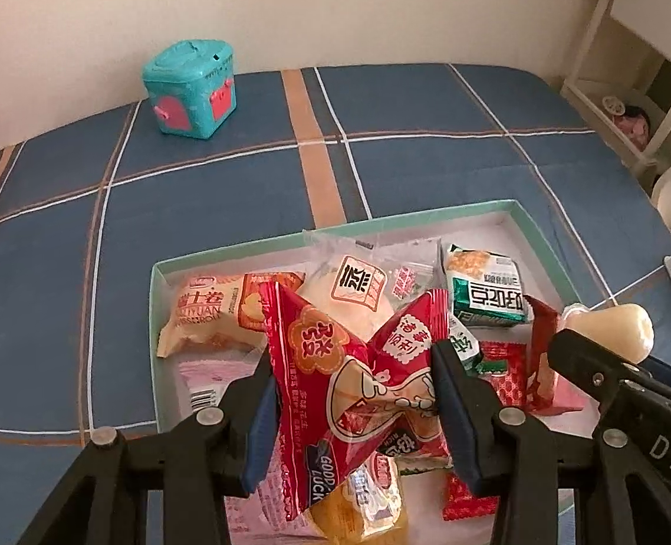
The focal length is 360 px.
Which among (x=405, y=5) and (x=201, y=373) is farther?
(x=405, y=5)

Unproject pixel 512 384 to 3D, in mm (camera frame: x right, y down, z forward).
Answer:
(115, 75, 211)

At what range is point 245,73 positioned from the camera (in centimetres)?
40.5

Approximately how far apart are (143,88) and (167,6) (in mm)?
114

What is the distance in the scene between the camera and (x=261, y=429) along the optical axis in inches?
3.15

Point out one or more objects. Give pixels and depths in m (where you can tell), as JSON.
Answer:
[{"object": "shallow green-rimmed tray", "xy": [335, 227], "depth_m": 0.254}, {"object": "jelly cup", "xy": [618, 328], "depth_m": 0.117}, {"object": "blue plaid cloth", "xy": [35, 275]}, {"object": "white shelf", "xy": [648, 27]}, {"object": "red snack packet", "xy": [359, 375], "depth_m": 0.096}, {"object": "teal toy box", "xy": [191, 86], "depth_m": 0.280}]

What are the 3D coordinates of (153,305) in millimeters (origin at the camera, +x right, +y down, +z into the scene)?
(-118, 22, 213)

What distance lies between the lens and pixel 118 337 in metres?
0.229

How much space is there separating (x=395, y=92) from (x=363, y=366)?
1.259 feet

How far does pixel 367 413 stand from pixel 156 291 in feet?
0.594

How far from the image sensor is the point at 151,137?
13.33 inches

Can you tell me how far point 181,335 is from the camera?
19.7 cm

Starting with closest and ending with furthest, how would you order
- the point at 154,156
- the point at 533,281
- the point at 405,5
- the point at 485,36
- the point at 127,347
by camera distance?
the point at 127,347 → the point at 533,281 → the point at 154,156 → the point at 405,5 → the point at 485,36

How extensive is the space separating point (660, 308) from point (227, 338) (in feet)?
1.285

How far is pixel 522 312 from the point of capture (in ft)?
0.729

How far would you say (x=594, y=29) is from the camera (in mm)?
367

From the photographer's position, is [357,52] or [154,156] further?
[357,52]

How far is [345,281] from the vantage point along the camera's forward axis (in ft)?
0.589
